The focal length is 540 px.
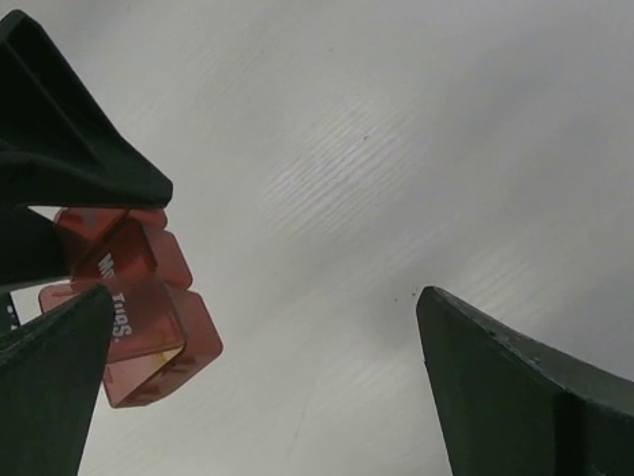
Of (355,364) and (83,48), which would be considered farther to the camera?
(83,48)

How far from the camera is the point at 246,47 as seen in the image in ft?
1.115

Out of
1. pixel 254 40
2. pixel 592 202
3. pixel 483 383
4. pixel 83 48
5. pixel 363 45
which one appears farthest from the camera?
pixel 83 48

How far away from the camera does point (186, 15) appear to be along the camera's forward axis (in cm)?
36.8

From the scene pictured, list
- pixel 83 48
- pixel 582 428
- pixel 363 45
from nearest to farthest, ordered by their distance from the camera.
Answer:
pixel 582 428
pixel 363 45
pixel 83 48

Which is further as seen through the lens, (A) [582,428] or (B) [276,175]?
(B) [276,175]

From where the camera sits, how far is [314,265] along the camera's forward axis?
296 mm

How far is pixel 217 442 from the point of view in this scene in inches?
12.15

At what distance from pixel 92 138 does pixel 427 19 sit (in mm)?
192

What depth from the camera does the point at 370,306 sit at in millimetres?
279

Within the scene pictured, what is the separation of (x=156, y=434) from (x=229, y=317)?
0.299 ft

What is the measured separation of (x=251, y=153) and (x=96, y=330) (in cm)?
21.0

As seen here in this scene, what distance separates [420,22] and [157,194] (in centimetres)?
17.8

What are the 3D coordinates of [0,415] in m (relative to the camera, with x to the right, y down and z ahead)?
(-0.052, 0.029, 0.084)

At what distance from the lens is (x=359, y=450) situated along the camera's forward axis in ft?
0.890

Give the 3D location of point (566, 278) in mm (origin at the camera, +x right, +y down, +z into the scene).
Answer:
(108, 18, 240)

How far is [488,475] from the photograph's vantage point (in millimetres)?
105

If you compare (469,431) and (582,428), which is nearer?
(582,428)

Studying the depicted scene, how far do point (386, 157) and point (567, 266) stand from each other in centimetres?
10.2

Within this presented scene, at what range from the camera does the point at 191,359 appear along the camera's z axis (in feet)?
0.552

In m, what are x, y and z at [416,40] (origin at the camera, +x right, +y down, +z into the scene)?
(0.053, -0.106, 0.287)

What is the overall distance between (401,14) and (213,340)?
0.211m

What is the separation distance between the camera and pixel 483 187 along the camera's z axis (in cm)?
26.1
